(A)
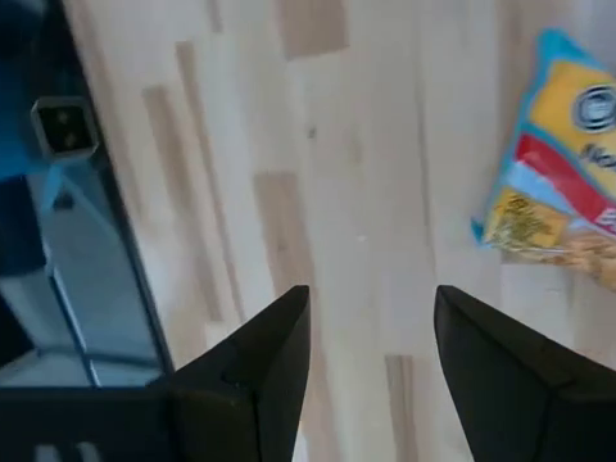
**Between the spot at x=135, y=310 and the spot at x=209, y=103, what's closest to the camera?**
The spot at x=209, y=103

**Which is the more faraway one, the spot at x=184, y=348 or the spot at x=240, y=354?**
The spot at x=184, y=348

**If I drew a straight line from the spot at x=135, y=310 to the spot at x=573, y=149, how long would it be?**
40.0 centimeters

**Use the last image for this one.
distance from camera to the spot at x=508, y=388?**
6.7 centimeters

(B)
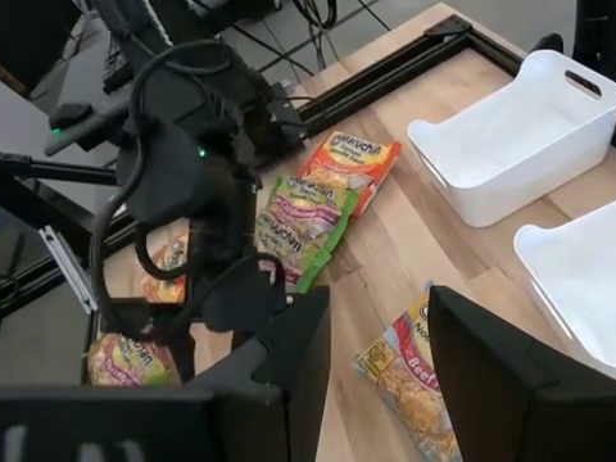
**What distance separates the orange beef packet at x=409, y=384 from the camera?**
35.6 centimeters

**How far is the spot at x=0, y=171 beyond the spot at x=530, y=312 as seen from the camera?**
22.2 centimeters

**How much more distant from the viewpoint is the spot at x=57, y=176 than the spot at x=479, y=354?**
58.2 centimeters

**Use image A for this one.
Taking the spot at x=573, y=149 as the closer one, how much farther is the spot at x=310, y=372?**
16.3 centimeters

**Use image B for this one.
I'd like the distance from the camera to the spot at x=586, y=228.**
34.6 centimeters

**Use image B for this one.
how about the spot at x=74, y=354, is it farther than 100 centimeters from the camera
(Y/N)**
N

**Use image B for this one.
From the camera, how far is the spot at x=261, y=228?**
53.4 centimeters

